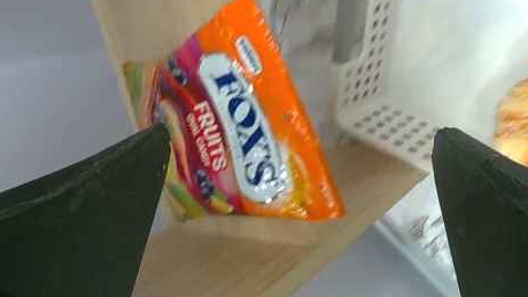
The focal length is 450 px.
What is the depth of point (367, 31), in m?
0.425
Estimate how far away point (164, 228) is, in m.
0.407
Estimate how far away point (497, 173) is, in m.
0.101
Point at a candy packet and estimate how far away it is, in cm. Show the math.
Pixel: (248, 157)
Endpoints: (190, 38), (261, 216)
Size in pixels = sqrt((261 - 190)^2 + (216 - 38)^2) = 192 px
True size ≈ 11.8 cm
Depth = focal length * true size / size in pixels = 450 * 11.8 / 192 = 27.7 cm
